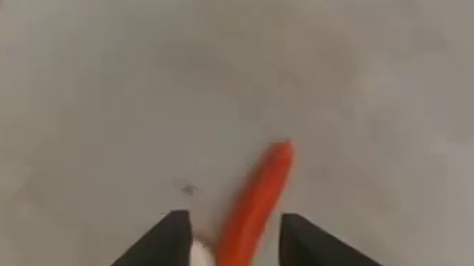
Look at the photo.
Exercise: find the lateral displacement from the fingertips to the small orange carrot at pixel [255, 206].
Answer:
Roughly 1.1 centimeters to the right.
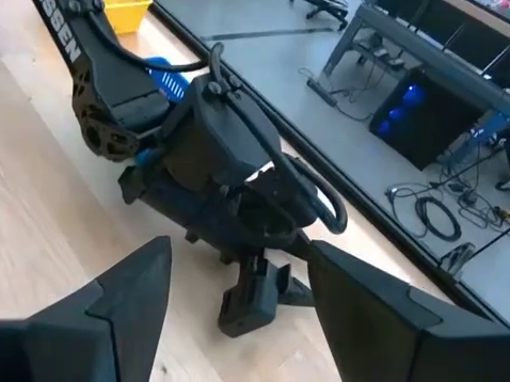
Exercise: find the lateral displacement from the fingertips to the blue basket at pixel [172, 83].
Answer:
Roughly 6.3 centimeters to the left.
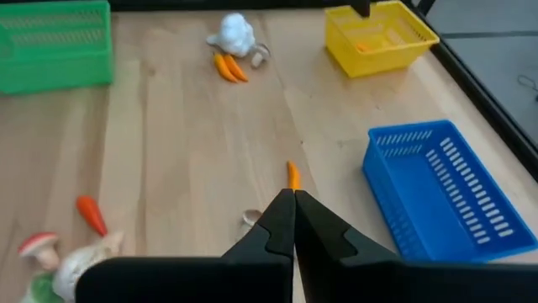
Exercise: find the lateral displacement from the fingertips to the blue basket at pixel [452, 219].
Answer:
Roughly 20.0 centimeters to the right.
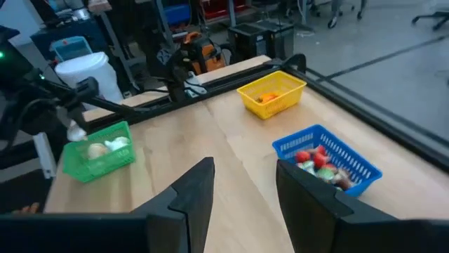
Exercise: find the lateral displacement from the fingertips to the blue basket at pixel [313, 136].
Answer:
Roughly 16.9 centimeters to the right.
